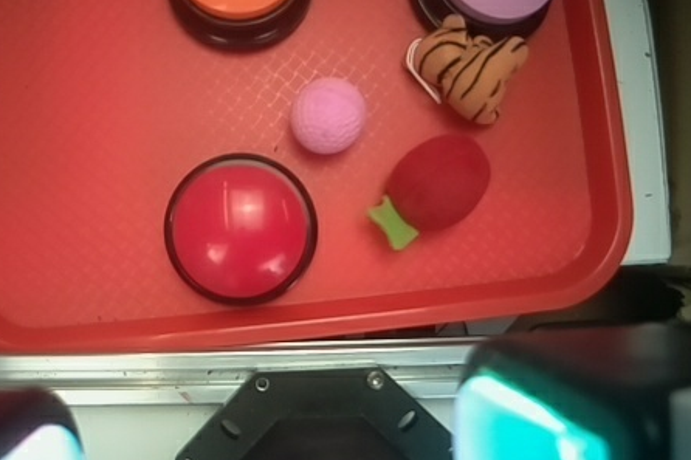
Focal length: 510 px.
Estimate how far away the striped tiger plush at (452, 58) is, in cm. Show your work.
True span ≈ 5.5 cm
Opposite edges: (416, 41), (506, 84)
Span in the image = √((506 − 416)² + (84 − 41)²) = 100 px
Distance from the camera = focal length × true span / span in the image = 510 × 5.5 / 100 = 28.1 cm
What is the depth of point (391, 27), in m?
0.301
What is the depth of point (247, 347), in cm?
29.0
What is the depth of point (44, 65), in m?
0.300
